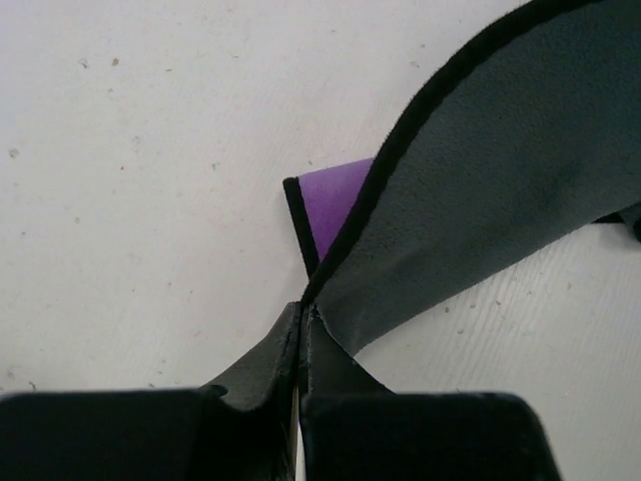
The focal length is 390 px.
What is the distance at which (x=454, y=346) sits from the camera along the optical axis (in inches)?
9.57

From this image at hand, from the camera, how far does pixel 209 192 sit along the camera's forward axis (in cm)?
27.9

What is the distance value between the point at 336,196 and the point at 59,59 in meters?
0.258

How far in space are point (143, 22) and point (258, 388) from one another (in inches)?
13.32

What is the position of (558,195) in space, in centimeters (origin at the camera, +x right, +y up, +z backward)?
(13.1, 2.7, -22.0)

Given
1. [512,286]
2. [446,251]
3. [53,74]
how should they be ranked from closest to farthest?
[446,251] → [512,286] → [53,74]

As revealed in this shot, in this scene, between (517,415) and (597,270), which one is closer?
(517,415)

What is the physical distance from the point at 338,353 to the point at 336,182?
0.179 meters

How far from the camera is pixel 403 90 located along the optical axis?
0.892ft

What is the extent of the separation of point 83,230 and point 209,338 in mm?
128

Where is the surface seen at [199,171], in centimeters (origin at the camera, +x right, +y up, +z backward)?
(-9.2, 5.2, -28.3)

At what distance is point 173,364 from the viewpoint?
26.4cm

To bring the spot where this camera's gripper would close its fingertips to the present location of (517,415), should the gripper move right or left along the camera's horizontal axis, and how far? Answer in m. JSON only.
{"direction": "right", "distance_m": 0.024}

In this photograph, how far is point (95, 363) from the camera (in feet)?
0.891

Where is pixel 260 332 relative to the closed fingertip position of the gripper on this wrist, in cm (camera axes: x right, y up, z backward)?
(-3.6, -3.4, -11.2)

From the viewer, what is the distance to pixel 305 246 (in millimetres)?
260

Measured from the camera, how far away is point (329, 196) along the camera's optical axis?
0.848 feet

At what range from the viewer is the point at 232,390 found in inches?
2.80

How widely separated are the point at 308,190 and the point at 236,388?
19.8 centimetres

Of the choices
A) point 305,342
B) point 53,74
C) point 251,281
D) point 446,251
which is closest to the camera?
point 305,342

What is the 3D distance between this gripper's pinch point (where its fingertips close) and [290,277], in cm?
11.6

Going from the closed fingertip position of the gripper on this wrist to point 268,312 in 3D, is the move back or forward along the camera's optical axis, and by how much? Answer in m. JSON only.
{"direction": "forward", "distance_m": 0.113}

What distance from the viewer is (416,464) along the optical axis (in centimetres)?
3.0

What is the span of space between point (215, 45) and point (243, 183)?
11.4 cm

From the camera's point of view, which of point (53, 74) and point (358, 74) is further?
point (53, 74)

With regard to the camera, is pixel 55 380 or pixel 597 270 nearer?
pixel 597 270

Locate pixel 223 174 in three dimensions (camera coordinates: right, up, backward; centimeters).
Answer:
(-7.4, 4.9, -28.0)
